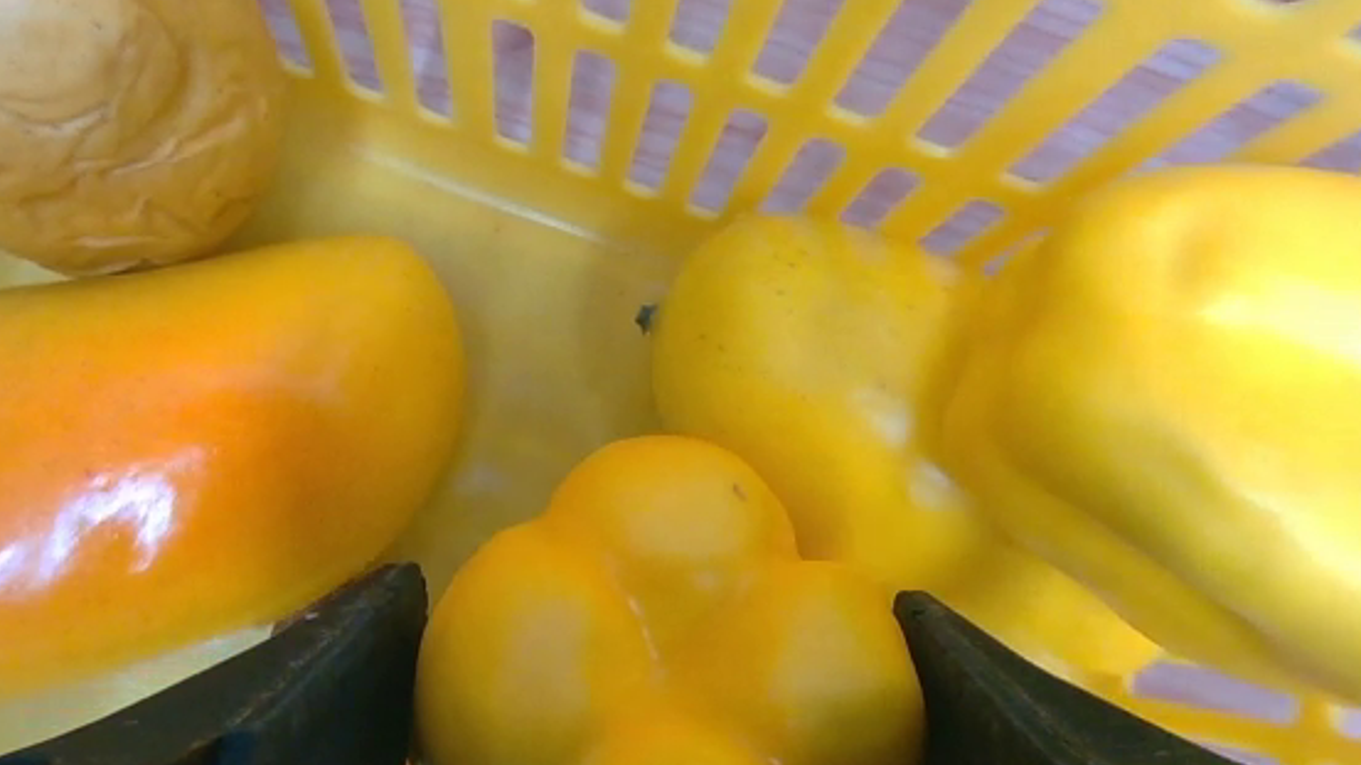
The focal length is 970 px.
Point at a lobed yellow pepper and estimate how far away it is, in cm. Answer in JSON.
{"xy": [806, 338], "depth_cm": 16.0}
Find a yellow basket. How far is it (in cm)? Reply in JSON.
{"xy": [554, 77], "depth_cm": 16.6}
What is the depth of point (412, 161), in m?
0.20
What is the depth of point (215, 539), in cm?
14.9
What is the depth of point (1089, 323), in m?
0.12
